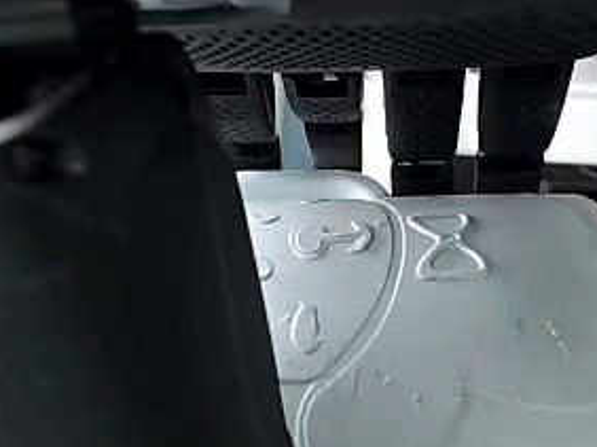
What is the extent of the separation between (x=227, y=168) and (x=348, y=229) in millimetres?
40

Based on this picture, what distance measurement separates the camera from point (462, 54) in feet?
0.267

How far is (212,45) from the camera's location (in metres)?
0.079

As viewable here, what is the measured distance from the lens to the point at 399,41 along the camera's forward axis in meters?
0.077

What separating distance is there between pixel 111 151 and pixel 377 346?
0.051 m

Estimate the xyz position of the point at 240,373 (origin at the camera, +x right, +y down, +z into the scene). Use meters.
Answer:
(-0.006, 0.015, 0.064)

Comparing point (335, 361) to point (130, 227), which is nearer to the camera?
point (130, 227)

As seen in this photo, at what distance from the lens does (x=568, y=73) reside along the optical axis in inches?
4.10

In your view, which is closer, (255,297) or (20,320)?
(20,320)

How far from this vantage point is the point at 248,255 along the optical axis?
6.9 cm

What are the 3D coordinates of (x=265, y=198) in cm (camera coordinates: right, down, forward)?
(-0.6, -0.4, 11.7)

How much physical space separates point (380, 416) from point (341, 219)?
0.112 ft

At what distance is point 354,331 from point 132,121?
0.162 ft

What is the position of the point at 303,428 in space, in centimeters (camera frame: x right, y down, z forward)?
(0.1, 2.8, 8.4)

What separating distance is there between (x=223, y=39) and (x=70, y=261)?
37mm

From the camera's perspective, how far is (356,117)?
5.92 inches

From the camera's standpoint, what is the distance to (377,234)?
0.102 m

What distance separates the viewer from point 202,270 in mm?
59

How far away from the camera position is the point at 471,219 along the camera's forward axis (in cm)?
10.1

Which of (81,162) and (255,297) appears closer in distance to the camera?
(81,162)

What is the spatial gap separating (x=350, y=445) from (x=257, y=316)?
0.087ft
